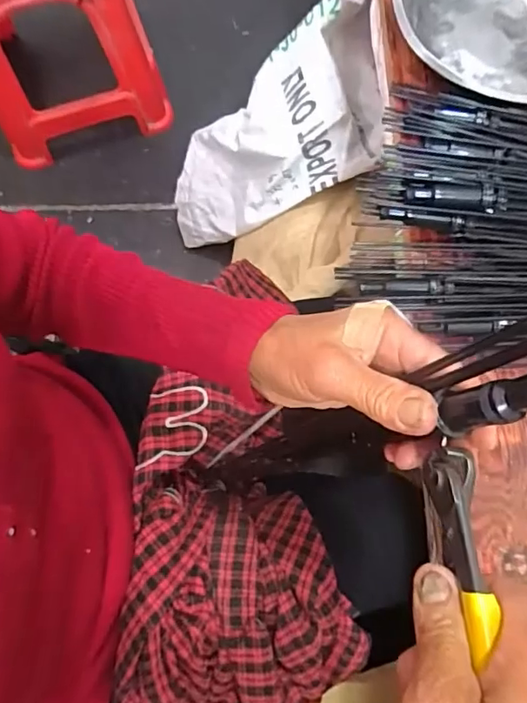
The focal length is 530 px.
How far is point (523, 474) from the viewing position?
0.441m

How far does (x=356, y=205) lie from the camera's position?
0.871 m

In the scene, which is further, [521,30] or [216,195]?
[216,195]

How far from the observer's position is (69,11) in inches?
53.49

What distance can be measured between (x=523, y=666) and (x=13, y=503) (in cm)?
24.0

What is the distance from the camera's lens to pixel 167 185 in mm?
1445

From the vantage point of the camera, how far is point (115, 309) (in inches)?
14.45

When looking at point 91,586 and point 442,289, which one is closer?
point 91,586

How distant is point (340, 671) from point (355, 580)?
0.269 feet

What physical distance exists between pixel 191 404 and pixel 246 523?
0.428 ft

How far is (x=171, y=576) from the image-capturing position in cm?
47.9

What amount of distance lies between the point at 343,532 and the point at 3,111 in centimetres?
118.8

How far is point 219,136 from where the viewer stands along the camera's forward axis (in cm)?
108.8

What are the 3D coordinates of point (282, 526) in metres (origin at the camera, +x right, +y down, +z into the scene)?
(0.019, 0.179, 0.561)

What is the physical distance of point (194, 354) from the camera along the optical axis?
34.5 cm

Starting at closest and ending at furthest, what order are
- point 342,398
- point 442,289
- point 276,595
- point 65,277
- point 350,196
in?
point 342,398
point 65,277
point 442,289
point 276,595
point 350,196

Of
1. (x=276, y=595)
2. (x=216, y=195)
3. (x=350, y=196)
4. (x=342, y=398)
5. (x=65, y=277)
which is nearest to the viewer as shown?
(x=342, y=398)

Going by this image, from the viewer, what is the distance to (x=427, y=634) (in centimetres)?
21.5

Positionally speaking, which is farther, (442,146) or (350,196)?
(350,196)

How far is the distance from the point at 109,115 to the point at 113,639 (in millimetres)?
1117

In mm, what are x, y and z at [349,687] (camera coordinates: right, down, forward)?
(143, 561, 930)

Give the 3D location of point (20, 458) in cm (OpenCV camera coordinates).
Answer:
(-13.4, 5.8, 29.4)

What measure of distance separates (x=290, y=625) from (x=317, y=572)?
5.2 cm
